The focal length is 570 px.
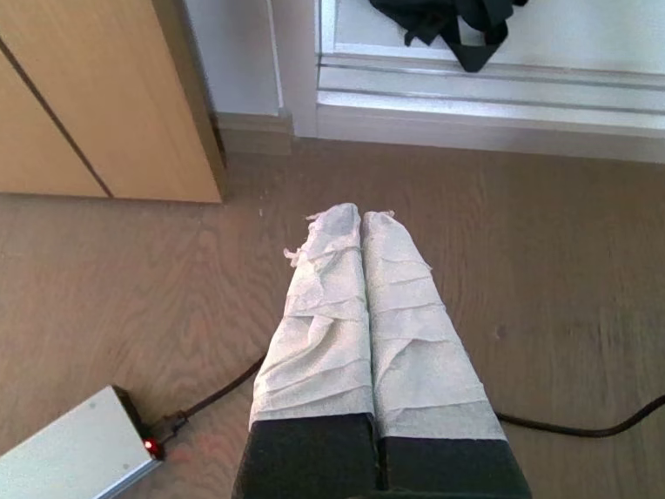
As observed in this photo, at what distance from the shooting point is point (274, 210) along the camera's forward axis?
78.3 centimetres

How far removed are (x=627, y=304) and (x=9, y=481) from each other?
0.769 m

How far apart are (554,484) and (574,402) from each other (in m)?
0.100

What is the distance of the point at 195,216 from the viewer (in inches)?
30.55

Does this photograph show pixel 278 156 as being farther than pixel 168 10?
Yes

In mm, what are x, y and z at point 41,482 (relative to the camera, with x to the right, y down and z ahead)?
(-315, 253, 589)

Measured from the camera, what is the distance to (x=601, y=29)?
32.38 inches

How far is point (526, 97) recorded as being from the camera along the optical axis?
0.780 metres

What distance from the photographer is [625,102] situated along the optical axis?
2.561 feet

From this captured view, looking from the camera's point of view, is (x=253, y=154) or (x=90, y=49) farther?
(x=253, y=154)

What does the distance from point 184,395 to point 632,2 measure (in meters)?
0.837

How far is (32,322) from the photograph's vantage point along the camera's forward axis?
0.713 metres

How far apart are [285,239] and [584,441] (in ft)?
1.447

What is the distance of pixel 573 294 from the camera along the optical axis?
74.6 centimetres

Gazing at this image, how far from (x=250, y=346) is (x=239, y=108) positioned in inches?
12.42

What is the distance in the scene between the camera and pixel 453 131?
2.624ft

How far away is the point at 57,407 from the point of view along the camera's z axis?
67.2 cm

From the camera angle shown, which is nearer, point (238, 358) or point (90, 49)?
point (90, 49)

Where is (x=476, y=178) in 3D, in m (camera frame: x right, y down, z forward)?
(0.203, -0.100, 0.809)

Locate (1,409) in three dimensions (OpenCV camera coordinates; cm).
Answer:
(-40.9, 19.8, 67.0)

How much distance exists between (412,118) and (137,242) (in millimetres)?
414
